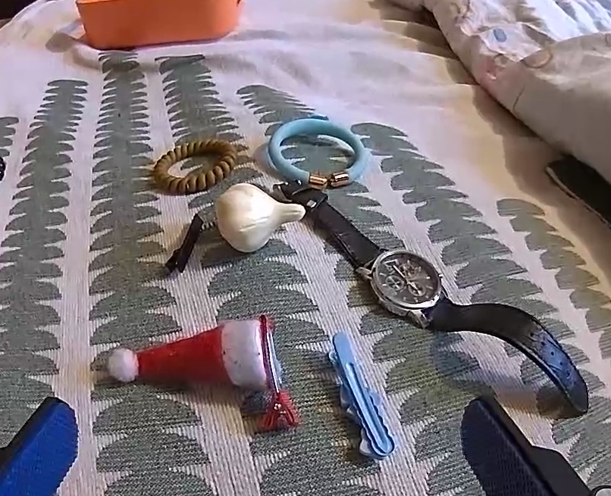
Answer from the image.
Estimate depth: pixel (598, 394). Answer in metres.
0.19
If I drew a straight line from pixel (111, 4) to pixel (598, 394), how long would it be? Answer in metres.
0.55
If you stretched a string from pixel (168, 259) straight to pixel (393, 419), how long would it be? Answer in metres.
0.14
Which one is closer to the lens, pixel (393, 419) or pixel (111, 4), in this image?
pixel (393, 419)
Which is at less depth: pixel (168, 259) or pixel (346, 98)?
pixel (168, 259)
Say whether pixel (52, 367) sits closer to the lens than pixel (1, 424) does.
Nope.
